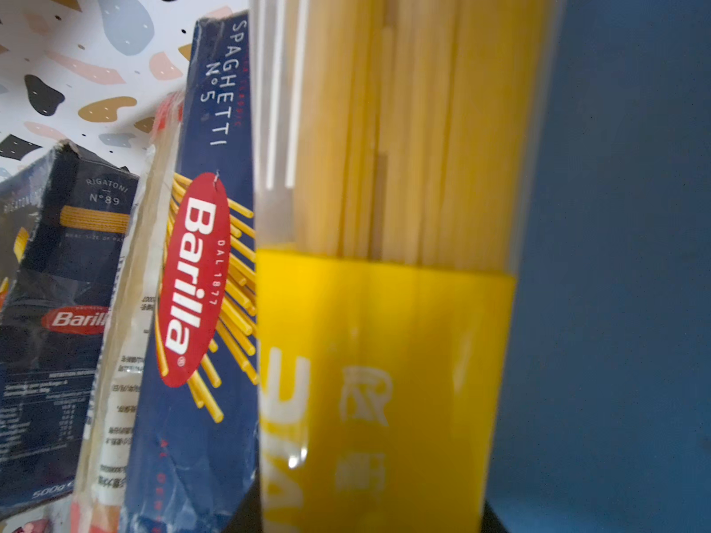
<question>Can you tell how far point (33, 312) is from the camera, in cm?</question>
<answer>16.9 centimeters.</answer>
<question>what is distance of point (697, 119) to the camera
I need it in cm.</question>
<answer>8.2 centimeters.</answer>
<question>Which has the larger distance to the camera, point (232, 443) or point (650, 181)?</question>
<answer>Point (232, 443).</answer>
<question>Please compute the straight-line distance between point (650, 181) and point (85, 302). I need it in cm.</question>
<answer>27.0 centimeters.</answer>
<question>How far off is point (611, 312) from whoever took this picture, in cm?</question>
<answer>8.6 centimeters.</answer>
